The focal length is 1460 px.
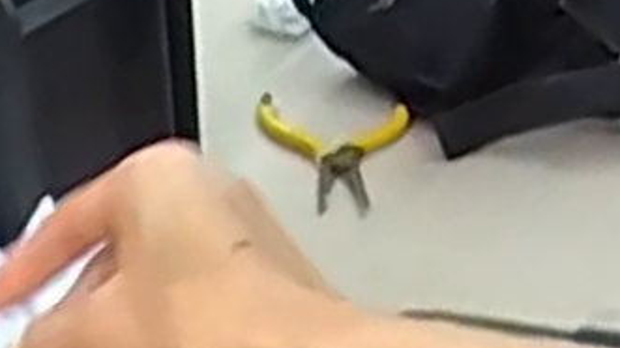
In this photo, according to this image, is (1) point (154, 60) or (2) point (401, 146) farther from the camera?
(2) point (401, 146)

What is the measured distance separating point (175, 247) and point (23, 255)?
0.082 m

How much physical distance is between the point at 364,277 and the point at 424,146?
0.111 meters

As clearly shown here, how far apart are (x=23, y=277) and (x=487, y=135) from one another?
13.80 inches

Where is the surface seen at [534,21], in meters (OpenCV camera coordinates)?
(0.114, -0.078, 0.755)

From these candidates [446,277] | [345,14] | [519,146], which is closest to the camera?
[446,277]

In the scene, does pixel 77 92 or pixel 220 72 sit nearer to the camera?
pixel 77 92

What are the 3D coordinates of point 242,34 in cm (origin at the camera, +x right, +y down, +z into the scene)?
(-4.1, -8.4, 88.3)

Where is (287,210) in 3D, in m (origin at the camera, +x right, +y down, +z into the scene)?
(-0.011, 0.017, 0.694)

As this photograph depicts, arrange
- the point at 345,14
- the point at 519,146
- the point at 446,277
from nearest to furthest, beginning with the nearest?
the point at 446,277 < the point at 519,146 < the point at 345,14

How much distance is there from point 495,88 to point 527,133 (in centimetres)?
2.9

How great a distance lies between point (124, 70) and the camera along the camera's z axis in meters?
0.660

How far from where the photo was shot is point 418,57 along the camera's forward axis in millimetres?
789

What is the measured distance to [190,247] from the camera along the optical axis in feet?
1.246

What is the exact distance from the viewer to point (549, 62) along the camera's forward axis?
75.7cm

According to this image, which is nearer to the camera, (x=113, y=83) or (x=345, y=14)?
(x=113, y=83)

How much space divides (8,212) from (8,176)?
0.66 inches

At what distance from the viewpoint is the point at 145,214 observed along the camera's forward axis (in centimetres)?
39.5

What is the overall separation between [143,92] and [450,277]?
6.34 inches

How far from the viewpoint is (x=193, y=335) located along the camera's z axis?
362 millimetres

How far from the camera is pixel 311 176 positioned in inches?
28.10

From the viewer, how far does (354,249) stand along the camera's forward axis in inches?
26.29

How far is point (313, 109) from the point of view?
810 millimetres
